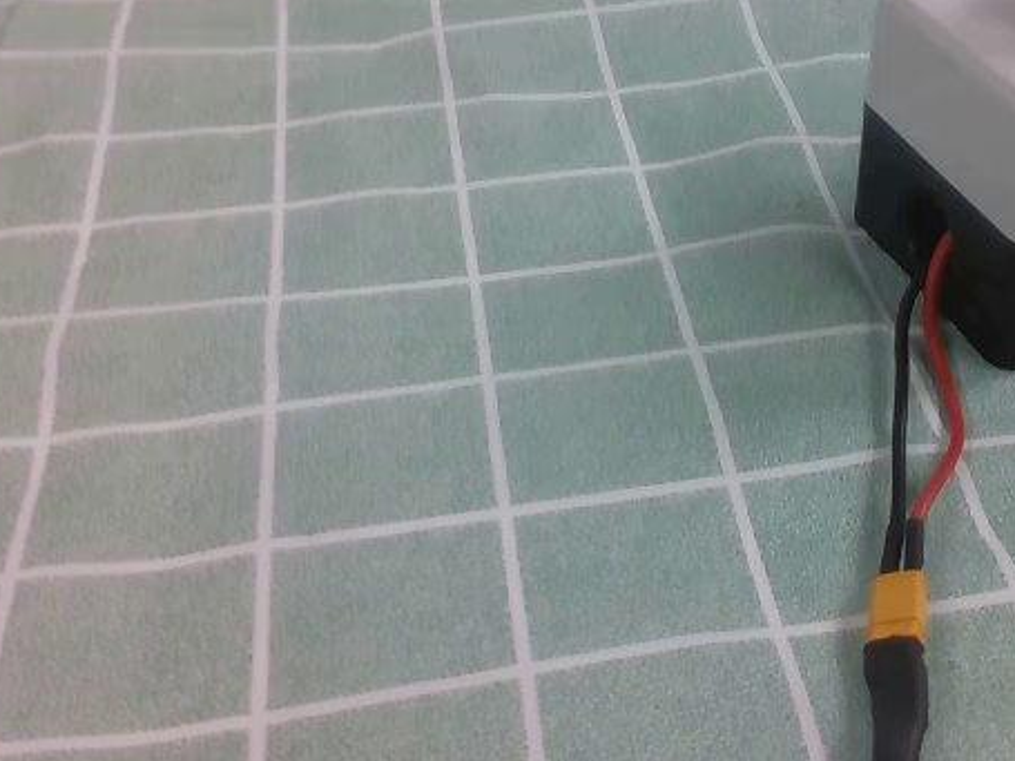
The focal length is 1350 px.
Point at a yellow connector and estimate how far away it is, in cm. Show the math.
Position in the image: (900, 592)
Edge pixels: (871, 607), (926, 607)
Apparent span = 926 - 871 = 55 px
True span ~ 1.0 cm
Depth = focal length * true span / apparent span = 1350 * 1.0 / 55 = 24.5 cm
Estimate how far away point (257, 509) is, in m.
0.28
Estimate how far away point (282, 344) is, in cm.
31.6
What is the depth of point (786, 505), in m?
0.28
